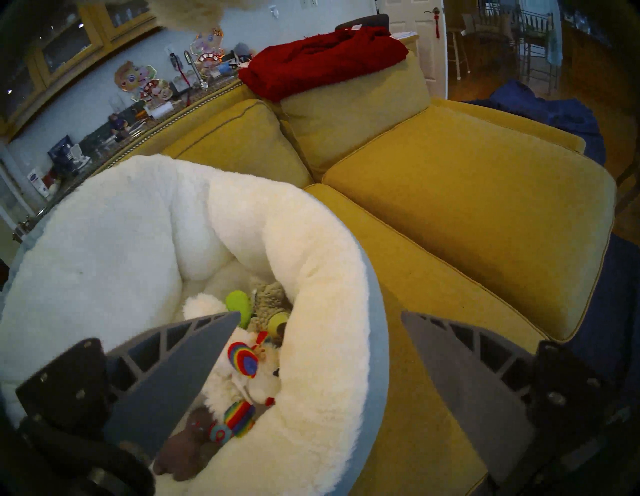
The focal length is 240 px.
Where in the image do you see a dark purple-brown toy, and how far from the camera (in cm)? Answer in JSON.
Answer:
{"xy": [186, 447], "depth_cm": 21.1}

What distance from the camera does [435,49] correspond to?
195.9 centimetres

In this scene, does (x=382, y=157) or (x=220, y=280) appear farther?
(x=382, y=157)

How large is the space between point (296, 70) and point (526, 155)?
26.36 inches

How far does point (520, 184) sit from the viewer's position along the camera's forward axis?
486 millimetres

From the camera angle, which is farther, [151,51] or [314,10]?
[314,10]

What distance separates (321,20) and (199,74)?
122.1 centimetres

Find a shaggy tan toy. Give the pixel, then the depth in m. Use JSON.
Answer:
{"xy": [270, 301], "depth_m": 0.299}

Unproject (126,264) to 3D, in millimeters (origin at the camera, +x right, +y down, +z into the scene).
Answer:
(-223, 18, 255)

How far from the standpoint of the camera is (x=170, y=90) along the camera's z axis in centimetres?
150.7

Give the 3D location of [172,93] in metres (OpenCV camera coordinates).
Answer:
(-1.056, -1.114, 1.527)

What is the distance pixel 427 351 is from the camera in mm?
92

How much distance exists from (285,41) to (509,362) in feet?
8.123

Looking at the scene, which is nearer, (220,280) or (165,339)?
(165,339)

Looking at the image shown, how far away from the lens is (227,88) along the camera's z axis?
0.758 m

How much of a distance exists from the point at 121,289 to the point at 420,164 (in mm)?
661

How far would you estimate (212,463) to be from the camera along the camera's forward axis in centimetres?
18.3

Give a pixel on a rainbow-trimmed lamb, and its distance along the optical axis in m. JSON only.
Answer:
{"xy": [249, 378], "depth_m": 0.204}

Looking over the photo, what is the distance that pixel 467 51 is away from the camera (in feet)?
8.058

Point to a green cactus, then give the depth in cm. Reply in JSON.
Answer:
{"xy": [238, 302], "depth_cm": 32.6}

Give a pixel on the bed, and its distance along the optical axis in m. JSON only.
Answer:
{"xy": [328, 242], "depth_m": 0.257}

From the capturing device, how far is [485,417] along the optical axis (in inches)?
2.18
